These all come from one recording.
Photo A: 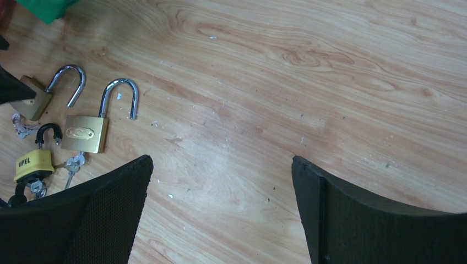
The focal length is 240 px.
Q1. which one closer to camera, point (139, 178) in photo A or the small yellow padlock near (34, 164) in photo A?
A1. point (139, 178) in photo A

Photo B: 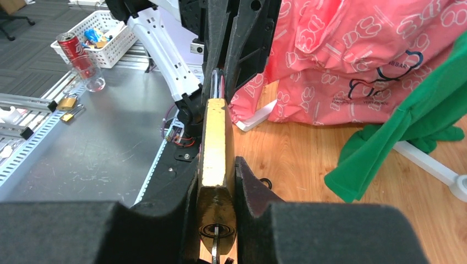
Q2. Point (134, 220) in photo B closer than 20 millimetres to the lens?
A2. no

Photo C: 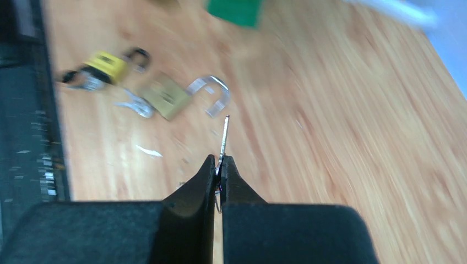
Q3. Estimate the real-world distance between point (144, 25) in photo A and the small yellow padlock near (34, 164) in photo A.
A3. 252 millimetres

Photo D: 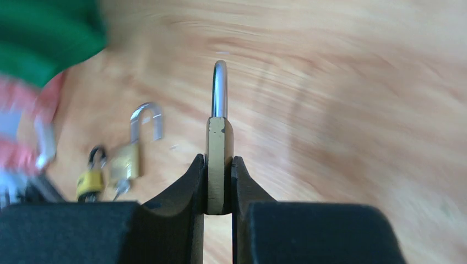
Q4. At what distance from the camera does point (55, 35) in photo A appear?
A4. 394 millimetres

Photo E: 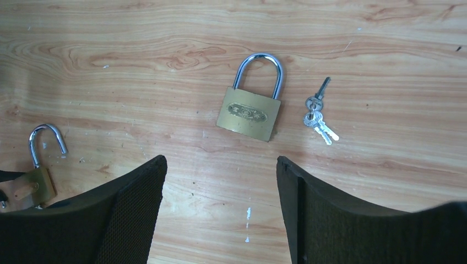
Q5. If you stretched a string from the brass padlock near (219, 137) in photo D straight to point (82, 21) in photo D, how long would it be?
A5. 332 millimetres

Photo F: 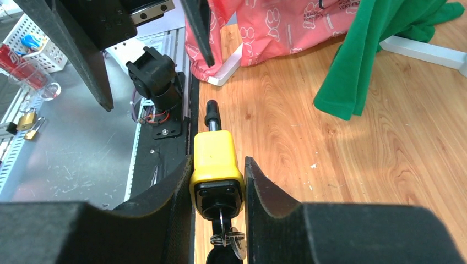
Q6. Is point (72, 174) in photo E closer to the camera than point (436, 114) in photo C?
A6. yes

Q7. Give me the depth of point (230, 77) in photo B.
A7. 172 millimetres

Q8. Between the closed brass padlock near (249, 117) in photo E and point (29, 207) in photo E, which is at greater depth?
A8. point (29, 207) in photo E

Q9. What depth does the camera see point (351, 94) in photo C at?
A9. 426 millimetres

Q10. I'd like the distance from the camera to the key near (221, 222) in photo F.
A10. 115 millimetres

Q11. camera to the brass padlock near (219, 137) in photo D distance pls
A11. 125 millimetres

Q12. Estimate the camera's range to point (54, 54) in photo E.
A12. 366 millimetres

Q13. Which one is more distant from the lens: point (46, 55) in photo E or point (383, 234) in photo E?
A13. point (46, 55) in photo E

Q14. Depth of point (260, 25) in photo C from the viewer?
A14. 445 millimetres

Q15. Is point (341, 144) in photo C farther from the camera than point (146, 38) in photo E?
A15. yes

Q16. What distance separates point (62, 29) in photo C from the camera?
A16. 389 millimetres

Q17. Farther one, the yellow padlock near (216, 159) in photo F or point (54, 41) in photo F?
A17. point (54, 41) in photo F

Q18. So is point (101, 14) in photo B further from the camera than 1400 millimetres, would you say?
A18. no

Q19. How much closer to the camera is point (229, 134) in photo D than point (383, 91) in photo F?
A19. 350 millimetres

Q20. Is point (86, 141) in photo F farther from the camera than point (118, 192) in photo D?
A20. yes

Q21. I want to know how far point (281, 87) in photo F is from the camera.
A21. 543 millimetres

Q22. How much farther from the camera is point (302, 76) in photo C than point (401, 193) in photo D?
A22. 231 millimetres

